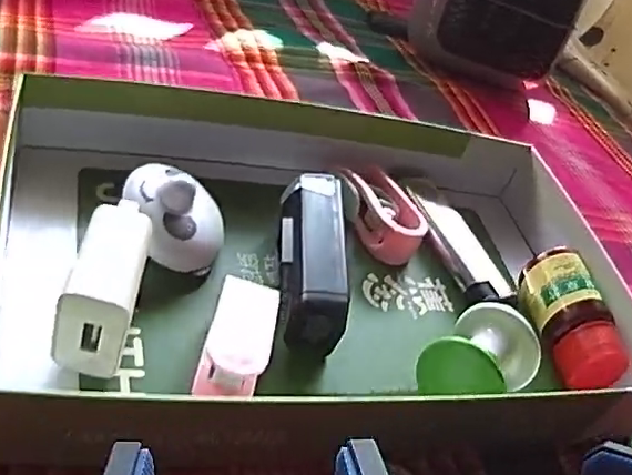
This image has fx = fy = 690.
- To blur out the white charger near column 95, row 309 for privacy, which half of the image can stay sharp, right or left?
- Right
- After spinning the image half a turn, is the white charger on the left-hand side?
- No
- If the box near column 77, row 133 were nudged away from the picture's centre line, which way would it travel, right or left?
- Left
